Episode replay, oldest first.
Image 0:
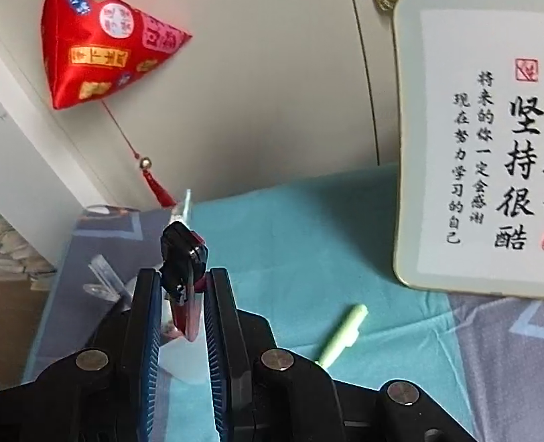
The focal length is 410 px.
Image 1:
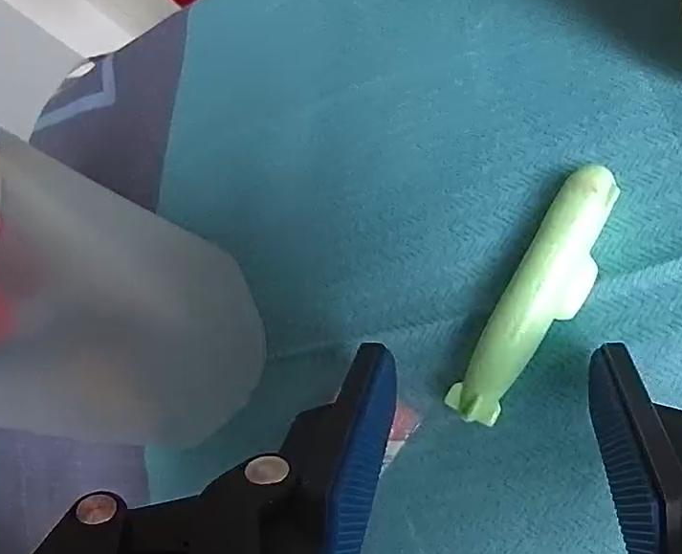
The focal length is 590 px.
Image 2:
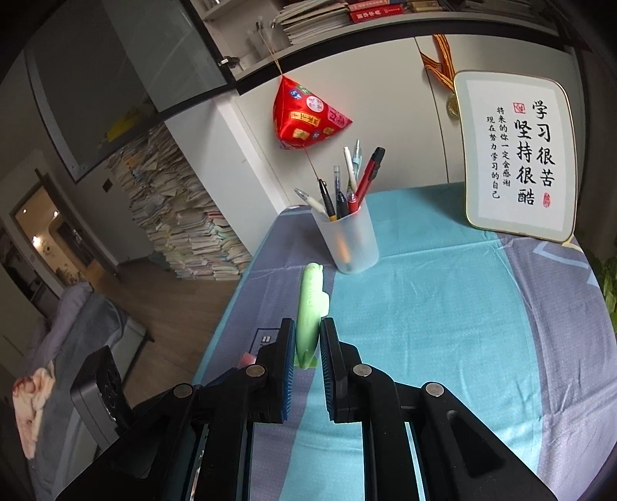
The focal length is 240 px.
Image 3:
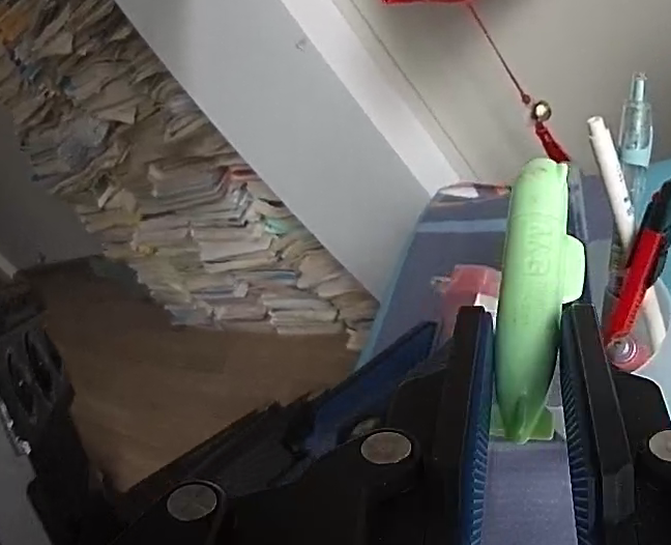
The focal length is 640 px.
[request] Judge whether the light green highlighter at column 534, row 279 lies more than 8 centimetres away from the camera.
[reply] Yes
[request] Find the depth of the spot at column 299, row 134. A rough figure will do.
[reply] Roughly 74 centimetres
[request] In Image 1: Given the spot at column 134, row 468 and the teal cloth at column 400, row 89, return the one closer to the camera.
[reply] The teal cloth at column 400, row 89
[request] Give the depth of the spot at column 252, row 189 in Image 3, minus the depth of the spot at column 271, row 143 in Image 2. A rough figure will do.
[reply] 43 centimetres
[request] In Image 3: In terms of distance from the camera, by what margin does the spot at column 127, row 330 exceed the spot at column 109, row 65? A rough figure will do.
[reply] Roughly 114 centimetres
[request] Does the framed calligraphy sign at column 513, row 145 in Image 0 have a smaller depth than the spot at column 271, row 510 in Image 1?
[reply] No
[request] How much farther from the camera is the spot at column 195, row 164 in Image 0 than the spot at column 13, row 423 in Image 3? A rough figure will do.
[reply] 60 centimetres
